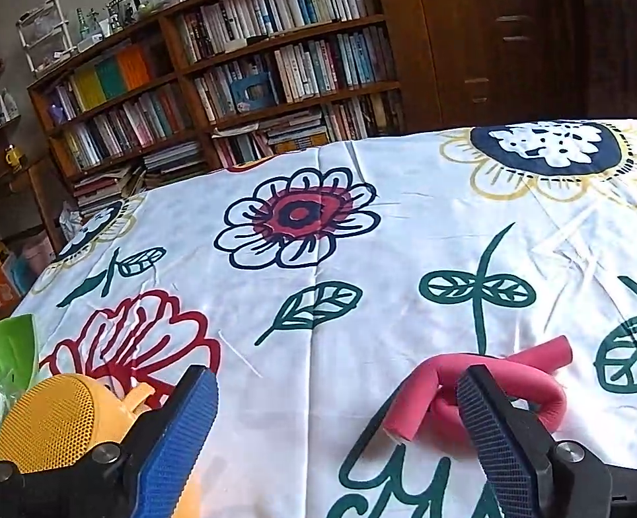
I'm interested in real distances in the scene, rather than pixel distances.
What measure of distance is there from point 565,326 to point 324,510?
153 mm

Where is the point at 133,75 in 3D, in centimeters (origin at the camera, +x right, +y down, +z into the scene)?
(-78.0, -76.2, 145.3)

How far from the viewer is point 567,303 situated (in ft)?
0.649

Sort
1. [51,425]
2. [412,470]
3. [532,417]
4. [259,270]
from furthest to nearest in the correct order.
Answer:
1. [259,270]
2. [412,470]
3. [51,425]
4. [532,417]

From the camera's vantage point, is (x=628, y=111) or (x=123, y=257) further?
(x=628, y=111)

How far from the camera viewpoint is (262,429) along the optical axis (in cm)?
19.2

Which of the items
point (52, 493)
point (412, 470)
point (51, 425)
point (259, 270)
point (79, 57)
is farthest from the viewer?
point (79, 57)

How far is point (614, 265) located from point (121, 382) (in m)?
0.330

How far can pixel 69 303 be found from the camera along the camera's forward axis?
344mm

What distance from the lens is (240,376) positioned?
8.74 inches

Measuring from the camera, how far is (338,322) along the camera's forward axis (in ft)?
0.774

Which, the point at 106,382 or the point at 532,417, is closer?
the point at 532,417

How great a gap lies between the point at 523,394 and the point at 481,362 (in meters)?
0.024

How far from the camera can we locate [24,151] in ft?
5.896

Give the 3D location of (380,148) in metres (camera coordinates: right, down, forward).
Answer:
(0.062, -0.111, 0.398)

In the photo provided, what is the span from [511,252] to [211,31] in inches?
58.42

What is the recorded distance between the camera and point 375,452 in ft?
0.549

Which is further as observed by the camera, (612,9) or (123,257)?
(612,9)

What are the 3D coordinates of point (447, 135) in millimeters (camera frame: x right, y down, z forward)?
(131, -127, 392)

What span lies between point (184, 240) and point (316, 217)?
12.9 cm

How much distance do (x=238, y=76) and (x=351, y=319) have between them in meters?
1.437

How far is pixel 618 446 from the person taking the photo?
5.01 inches

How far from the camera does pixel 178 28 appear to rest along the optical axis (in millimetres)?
1315
